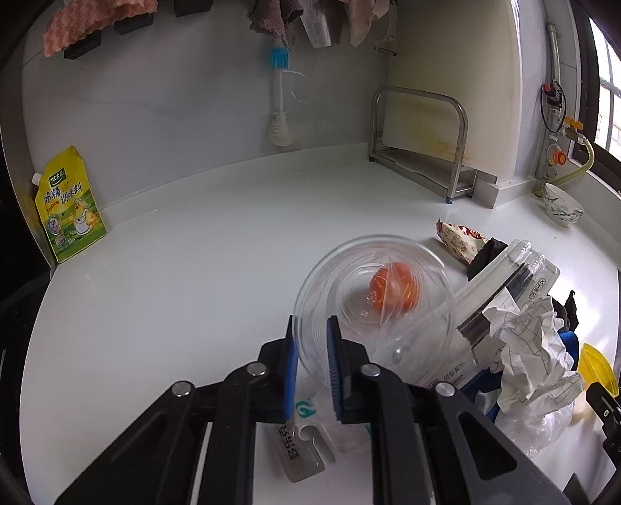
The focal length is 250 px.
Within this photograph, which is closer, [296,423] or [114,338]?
[296,423]

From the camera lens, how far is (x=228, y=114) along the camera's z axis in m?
0.335

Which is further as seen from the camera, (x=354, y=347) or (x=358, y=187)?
(x=358, y=187)

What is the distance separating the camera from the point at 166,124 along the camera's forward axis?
0.975ft

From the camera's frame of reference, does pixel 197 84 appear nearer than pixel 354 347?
No

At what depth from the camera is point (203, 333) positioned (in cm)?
17.7

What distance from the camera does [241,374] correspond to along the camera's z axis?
0.072 metres

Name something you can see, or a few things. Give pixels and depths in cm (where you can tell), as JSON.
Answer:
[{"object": "flat clear blister pack", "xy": [305, 445]}, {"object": "yellow seasoning pouch", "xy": [68, 209]}, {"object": "orange scrap", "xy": [395, 287], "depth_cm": 17.2}, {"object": "metal rack", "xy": [424, 154]}, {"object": "clear plastic cup", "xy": [353, 273]}]

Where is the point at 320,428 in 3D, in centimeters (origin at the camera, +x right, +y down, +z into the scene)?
(0.6, 10.1, 11.4)

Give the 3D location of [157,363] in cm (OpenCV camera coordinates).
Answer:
(-12.2, 8.6, 15.1)

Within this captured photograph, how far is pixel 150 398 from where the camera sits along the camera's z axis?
0.415ft

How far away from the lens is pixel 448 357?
0.123m

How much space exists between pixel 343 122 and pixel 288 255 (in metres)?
0.321

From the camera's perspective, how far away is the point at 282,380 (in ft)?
0.249

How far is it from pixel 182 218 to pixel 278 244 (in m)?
0.170

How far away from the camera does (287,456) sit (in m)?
0.102

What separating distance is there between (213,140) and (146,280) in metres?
0.248

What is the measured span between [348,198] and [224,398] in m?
0.323
